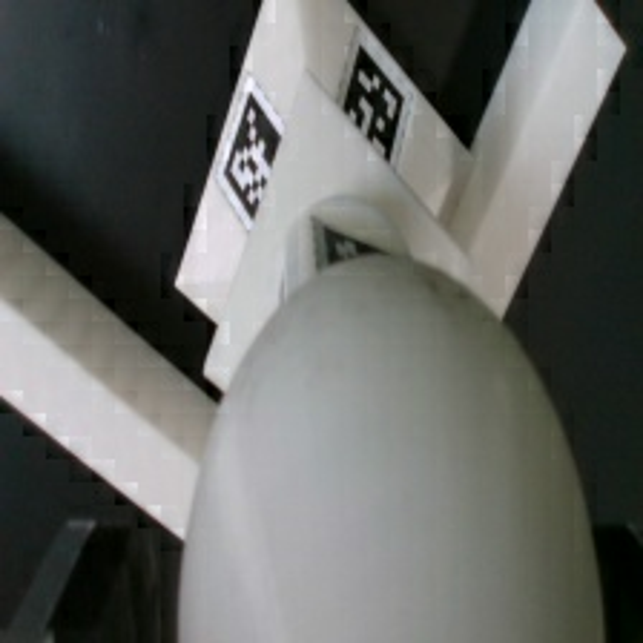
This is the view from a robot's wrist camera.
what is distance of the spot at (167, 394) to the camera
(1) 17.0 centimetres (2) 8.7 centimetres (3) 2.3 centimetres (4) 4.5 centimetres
(1) 17.0 centimetres
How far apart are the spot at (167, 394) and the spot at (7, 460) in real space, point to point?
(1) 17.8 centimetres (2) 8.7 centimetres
(2) 8.7 centimetres
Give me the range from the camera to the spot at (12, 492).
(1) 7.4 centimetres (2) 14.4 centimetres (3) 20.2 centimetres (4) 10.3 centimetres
(3) 20.2 centimetres
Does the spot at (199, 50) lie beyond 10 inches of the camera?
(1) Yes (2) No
(2) No
